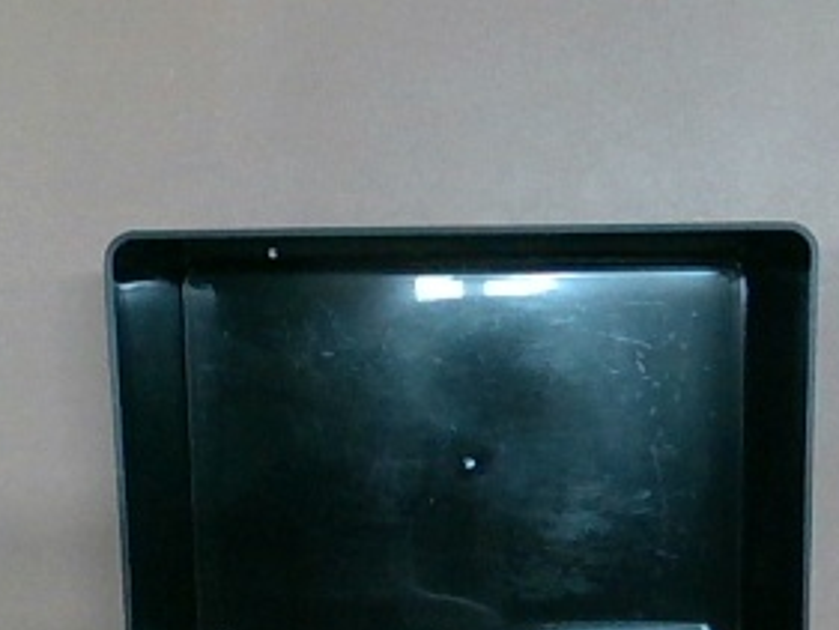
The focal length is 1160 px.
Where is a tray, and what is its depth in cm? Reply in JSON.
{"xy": [467, 488], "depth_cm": 63.5}
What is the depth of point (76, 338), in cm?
62.8
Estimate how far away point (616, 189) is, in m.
0.615
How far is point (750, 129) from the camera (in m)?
0.610
